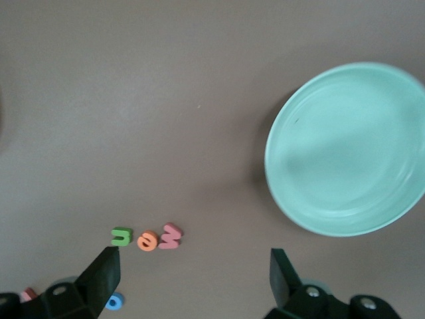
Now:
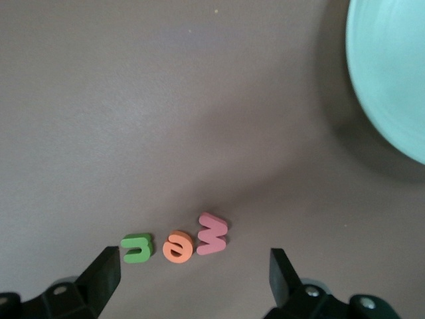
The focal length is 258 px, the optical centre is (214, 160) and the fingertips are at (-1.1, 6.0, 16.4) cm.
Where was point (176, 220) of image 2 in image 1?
[149, 223]
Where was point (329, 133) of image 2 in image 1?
[250, 181]
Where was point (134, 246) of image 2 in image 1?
[120, 235]
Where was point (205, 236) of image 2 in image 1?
[166, 237]
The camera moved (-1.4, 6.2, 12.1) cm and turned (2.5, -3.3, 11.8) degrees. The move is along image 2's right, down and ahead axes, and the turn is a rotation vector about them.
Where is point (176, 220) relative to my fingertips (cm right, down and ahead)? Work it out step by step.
Match in image 1: (149, 223)
Lens distortion: small
Corrected for the turn = (149, 223) rotated by (-2.5, 3.3, -11.8) degrees = (179, 245)
Disparity in y = 245 − 220 = 25 px
Pixels from centre = 245 − 160 = 85 px
Depth = (focal length × move down − pixels from centre × move ahead) ÷ disparity = (258 × 6.2 − 85 × 12.1) ÷ 25 = (1599.6 − 1028.5) ÷ 25 = 571.1 ÷ 25 = 22.8 cm
Right of the camera = (x − centre x) × depth ÷ focal length = (176 − 214) × 22.8 ÷ 258 = -3.4 cm
Down from the camera = (y − centre y) × depth ÷ focal length = (220 − 160) × 22.8 ÷ 258 = 5.3 cm
From the fingertips = (right, down, depth) − fingertips = (-3.4, 5.3, 22.8) − (-1.1, 6.0, 16.4) = (-2.3, -0.7, 6.4) cm
Would closing now pinch that exact spot? no
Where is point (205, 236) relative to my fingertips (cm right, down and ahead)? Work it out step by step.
Match in image 1: (166, 237)
Lens distortion: small
Corrected for the turn = (166, 237) rotated by (-2.5, 3.3, -11.8) degrees = (199, 256)
Disparity in y = 256 − 236 = 20 px
Pixels from centre = 256 − 160 = 96 px
Depth = (focal length × move down − pixels from centre × move ahead) ÷ disparity = (258 × 6.2 − 96 × 12.1) ÷ 20 = (1599.6 − 1161.6) ÷ 20 = 438 ÷ 20 = 21.9 cm
Right of the camera = (x − centre x) × depth ÷ focal length = (205 − 214) × 21.9 ÷ 258 = -0.8 cm
Down from the camera = (y − centre y) × depth ÷ focal length = (236 − 160) × 21.9 ÷ 258 = 6.5 cm
From the fingertips = (right, down, depth) − fingertips = (-0.8, 6.5, 21.9) − (-1.1, 6.0, 16.4) = (0.3, 0.5, 5.5) cm
Would closing now pinch that exact spot? no
